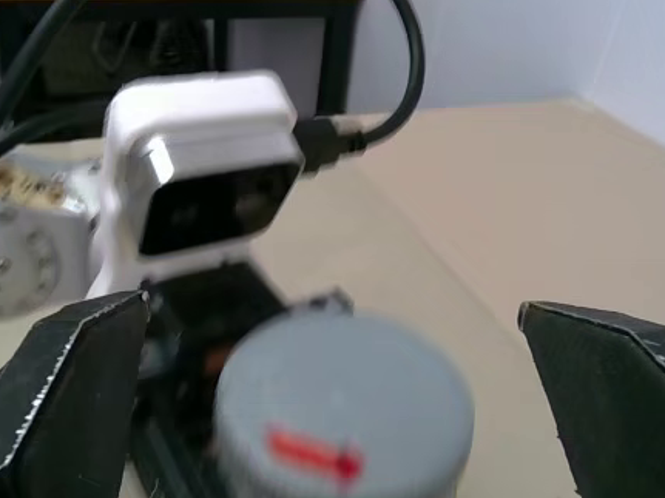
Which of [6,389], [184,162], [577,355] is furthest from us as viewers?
[184,162]

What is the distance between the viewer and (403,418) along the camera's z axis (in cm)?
10.7

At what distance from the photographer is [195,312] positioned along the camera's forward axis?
0.168m

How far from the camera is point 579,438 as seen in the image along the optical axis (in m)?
0.089

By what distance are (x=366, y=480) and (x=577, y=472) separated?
0.102ft

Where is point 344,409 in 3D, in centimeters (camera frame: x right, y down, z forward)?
(0.2, 2.8, 10.5)

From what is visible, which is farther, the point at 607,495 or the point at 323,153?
the point at 323,153

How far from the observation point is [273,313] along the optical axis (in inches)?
6.92

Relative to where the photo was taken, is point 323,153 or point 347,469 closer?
point 347,469

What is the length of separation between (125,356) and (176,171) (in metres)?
0.065

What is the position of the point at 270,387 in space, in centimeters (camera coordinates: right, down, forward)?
(-1.1, 2.4, 10.6)

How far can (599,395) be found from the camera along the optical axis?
8.4 cm

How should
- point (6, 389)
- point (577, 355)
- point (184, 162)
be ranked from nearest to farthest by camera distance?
point (6, 389), point (577, 355), point (184, 162)

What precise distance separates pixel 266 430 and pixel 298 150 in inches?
3.29

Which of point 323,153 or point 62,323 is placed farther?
point 323,153

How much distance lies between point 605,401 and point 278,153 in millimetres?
100

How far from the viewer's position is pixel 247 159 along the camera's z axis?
0.152m

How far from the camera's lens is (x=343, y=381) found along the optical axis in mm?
109

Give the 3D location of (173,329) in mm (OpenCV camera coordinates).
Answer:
(-43, 21, 160)

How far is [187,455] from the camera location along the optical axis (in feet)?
0.474

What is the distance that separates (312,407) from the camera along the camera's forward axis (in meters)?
0.103

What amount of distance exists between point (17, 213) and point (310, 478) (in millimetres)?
171

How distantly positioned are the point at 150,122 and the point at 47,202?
97 millimetres
